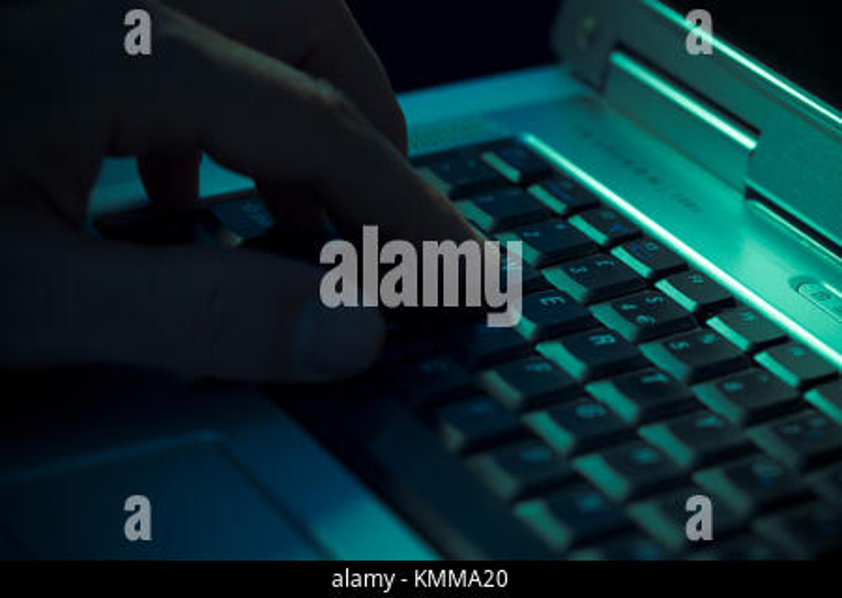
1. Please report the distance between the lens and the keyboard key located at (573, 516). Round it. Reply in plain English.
The estimated depth of the keyboard key located at (573, 516) from the camera is 27cm.
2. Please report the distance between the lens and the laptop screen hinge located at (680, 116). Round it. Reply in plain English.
The estimated depth of the laptop screen hinge located at (680, 116) from the camera is 38cm.
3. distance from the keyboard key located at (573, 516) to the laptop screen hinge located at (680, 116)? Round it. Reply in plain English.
The distance separating the keyboard key located at (573, 516) and the laptop screen hinge located at (680, 116) is roughly 13cm.
